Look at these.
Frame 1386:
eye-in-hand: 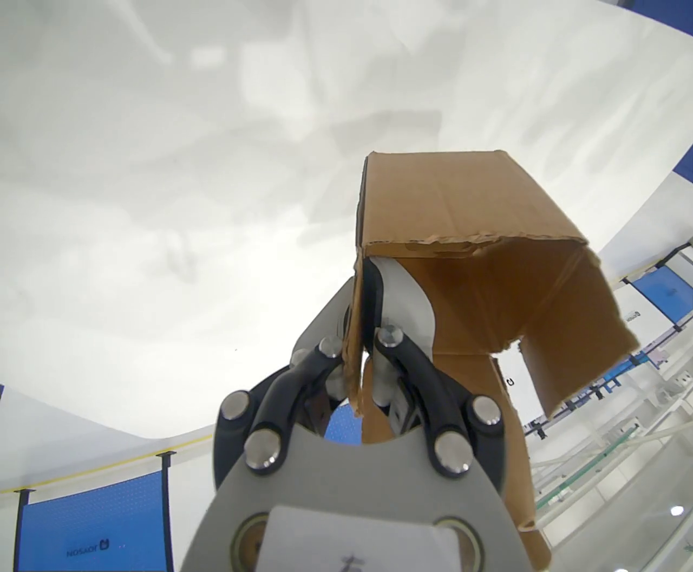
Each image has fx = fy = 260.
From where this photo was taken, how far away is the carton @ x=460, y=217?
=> ~9.9cm
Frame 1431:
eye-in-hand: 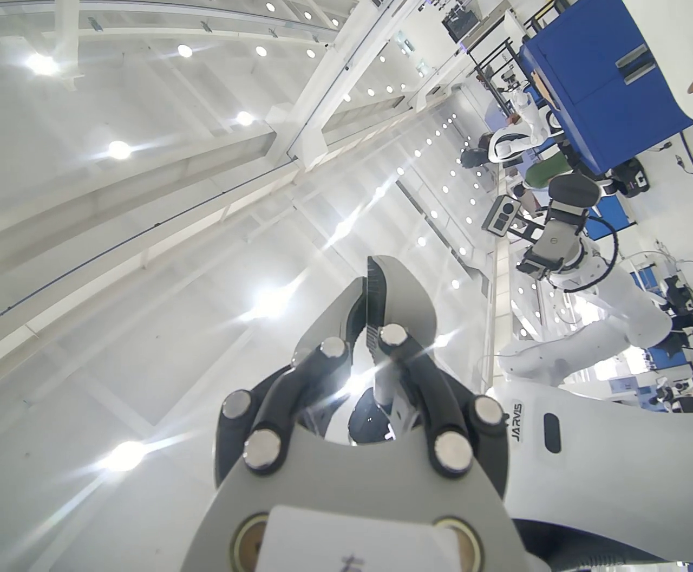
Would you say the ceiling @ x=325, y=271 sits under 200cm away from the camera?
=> no
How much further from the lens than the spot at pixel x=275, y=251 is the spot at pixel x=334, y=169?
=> ~138.1cm
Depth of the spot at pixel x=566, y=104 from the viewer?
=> ~105.6cm
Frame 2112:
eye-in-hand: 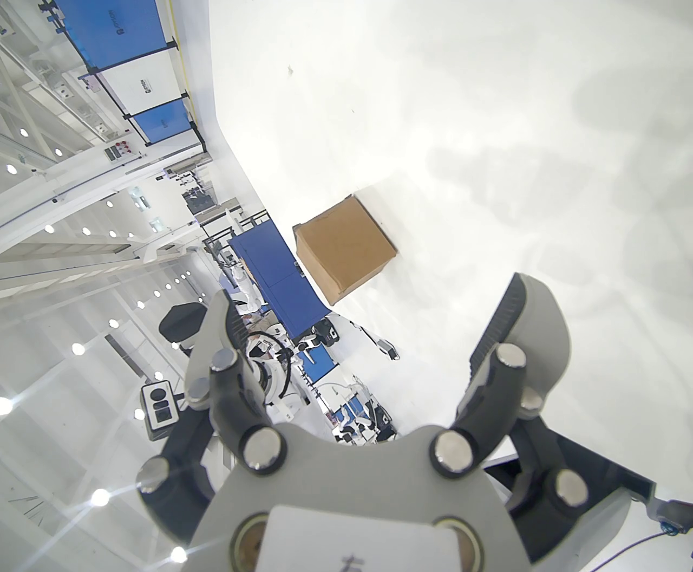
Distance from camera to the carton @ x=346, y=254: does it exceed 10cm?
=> yes
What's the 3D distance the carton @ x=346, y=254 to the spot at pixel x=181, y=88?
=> ~540.6cm
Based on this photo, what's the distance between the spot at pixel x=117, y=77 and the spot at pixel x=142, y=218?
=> ~299.4cm
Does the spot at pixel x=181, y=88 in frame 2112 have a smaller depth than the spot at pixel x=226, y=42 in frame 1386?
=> no
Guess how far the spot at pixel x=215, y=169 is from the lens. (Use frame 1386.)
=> ~15.8cm
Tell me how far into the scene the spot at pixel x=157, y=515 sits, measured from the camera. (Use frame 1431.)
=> ~262.6cm
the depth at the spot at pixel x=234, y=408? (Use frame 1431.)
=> ~7.1cm
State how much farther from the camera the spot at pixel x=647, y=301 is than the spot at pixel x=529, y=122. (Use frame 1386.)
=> ~343.5cm
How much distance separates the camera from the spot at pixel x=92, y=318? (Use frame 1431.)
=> ~310.6cm
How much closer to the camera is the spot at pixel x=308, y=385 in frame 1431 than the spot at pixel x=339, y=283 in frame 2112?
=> 19.3cm
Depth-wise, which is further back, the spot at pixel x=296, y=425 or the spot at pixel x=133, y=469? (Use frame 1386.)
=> the spot at pixel x=133, y=469
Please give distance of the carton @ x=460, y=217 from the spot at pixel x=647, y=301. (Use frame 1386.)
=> ~551.8cm
